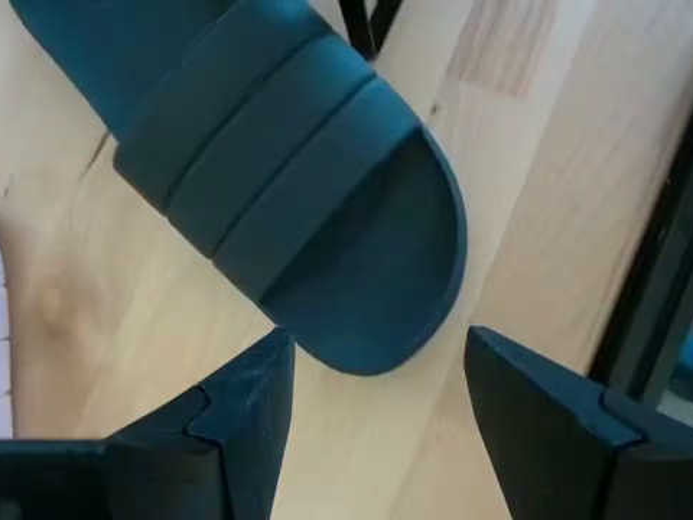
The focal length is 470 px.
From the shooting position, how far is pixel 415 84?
19.8 centimetres

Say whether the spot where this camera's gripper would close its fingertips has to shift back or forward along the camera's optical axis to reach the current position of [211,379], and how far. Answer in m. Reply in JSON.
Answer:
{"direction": "back", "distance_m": 0.035}

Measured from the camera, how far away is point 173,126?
6.19 inches

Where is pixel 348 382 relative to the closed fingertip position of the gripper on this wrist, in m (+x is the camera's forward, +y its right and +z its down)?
(0.081, -0.004, 0.030)

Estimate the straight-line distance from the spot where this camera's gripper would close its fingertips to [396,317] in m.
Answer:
0.062

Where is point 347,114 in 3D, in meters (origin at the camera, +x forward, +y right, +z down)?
(0.155, 0.000, -0.048)

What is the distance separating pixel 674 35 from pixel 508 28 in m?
0.064

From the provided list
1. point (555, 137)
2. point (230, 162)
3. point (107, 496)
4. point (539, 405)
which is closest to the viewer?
point (107, 496)

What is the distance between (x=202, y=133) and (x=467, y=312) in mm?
120

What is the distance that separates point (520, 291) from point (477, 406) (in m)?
0.106

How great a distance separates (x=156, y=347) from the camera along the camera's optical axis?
200 millimetres

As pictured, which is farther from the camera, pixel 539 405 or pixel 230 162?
pixel 230 162

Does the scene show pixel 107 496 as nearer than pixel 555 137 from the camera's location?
Yes

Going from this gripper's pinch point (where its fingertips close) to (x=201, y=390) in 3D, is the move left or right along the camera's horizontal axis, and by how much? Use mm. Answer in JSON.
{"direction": "left", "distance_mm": 27}

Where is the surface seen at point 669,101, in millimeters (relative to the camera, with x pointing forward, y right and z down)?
(190, 127, -63)

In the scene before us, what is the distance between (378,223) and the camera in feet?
0.553

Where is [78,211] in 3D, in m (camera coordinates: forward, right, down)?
(0.206, -0.122, -0.022)

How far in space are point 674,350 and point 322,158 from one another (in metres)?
0.147

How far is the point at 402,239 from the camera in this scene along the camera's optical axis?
6.65 inches

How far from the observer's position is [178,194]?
6.27 inches

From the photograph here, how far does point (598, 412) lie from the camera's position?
6.5 cm

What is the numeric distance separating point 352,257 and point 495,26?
0.118 m

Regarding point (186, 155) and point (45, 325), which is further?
point (45, 325)

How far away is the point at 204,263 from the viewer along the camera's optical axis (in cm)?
20.0

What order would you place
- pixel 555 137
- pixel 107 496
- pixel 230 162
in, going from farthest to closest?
pixel 555 137, pixel 230 162, pixel 107 496

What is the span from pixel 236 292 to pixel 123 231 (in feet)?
0.195

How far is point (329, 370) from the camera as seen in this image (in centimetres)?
19.1
